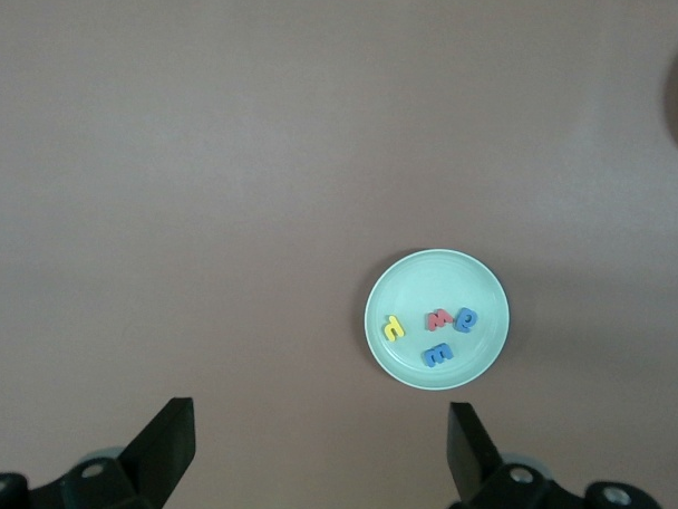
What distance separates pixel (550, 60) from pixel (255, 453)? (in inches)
around 27.5 inches

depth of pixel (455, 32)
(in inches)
around 22.5 inches

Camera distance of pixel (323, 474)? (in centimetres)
around 65.0 centimetres

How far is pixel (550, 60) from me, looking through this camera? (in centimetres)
around 57.1 centimetres

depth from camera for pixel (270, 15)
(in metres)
around 0.579 metres

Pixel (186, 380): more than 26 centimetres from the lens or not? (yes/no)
yes

